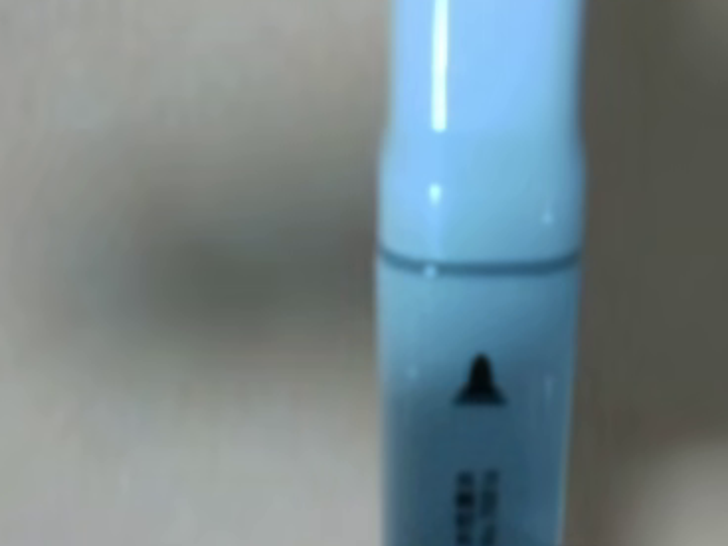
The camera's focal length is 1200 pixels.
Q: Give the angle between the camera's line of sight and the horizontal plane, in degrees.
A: 64
